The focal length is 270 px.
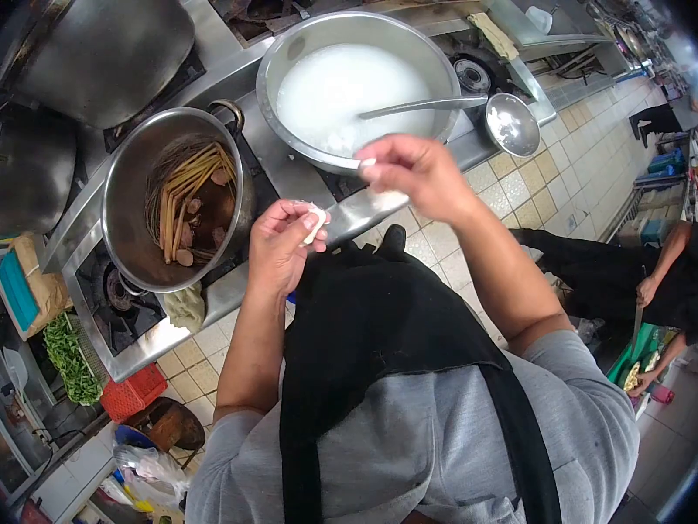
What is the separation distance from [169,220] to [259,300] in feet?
1.106

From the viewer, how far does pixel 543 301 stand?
0.273 m

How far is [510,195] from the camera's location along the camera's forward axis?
54.06 inches

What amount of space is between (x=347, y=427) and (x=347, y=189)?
47.2cm

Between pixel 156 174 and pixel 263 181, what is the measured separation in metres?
0.249

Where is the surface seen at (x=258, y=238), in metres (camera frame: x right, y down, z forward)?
(-0.109, -0.029, 0.311)

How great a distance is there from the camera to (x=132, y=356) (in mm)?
548

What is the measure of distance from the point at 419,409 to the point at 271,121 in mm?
416

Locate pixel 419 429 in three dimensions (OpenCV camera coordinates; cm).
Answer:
(5.0, 11.6, 15.6)

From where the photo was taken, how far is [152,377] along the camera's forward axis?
1258 millimetres

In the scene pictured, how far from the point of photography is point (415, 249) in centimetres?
138.0

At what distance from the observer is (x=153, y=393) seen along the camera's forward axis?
3.986 ft

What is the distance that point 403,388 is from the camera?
195 millimetres

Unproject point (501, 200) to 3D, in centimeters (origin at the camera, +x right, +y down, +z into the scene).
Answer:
(90.4, -36.2, 137.8)

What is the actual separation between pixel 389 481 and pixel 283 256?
0.819ft

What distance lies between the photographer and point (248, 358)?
331mm

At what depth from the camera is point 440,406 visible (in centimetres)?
17.8
